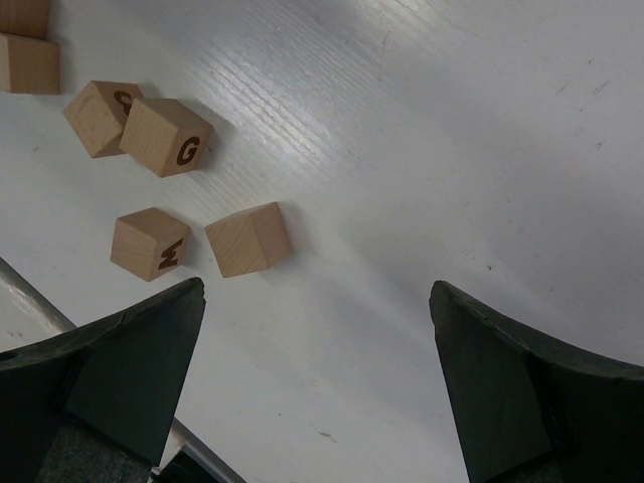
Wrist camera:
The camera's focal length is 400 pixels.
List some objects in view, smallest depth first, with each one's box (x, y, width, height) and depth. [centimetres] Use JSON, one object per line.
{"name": "wooden letter cube", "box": [121, 99, 92, 78], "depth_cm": 19.6}
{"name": "wooden letter cube", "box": [205, 202, 87, 76], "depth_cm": 19.7}
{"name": "wooden letter cube", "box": [63, 80, 80, 78], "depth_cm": 20.4}
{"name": "wooden letter cube", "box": [111, 208, 79, 74], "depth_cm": 22.0}
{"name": "wooden letter cube", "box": [0, 34, 59, 61], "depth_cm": 22.1}

